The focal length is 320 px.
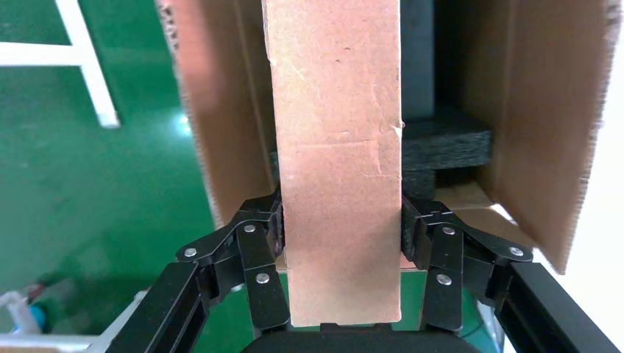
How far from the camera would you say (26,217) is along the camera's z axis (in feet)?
5.147

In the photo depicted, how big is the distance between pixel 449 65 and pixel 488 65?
117 millimetres

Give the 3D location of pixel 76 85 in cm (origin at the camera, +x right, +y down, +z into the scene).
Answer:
(-90.8, -36.4, 121.6)

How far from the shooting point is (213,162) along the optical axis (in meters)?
0.276

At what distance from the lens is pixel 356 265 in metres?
0.150

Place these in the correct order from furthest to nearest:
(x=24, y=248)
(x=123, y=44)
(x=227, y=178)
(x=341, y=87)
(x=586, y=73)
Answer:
1. (x=24, y=248)
2. (x=123, y=44)
3. (x=227, y=178)
4. (x=586, y=73)
5. (x=341, y=87)

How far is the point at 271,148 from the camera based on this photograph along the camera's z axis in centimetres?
42.3

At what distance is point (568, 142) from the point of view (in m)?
0.241

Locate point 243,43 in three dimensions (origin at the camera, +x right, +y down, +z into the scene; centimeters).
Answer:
(-7.7, -15.4, 35.8)

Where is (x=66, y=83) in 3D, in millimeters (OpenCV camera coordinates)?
(-948, -374, 1220)

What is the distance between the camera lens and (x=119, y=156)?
1329mm

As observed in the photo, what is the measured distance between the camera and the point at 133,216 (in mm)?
1461

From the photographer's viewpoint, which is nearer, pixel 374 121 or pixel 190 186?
pixel 374 121

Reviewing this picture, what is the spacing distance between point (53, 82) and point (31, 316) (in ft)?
4.008

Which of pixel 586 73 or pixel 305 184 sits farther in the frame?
pixel 586 73

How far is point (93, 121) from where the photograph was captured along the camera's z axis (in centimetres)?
127.4

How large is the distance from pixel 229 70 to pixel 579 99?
0.968 feet

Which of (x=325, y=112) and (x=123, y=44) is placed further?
(x=123, y=44)

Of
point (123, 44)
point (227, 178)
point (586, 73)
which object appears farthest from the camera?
point (123, 44)

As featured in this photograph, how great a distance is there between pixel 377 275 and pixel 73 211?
5.877 feet

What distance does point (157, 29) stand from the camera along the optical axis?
1.084 meters

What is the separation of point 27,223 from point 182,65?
1922 millimetres

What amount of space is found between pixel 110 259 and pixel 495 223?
5.889 feet
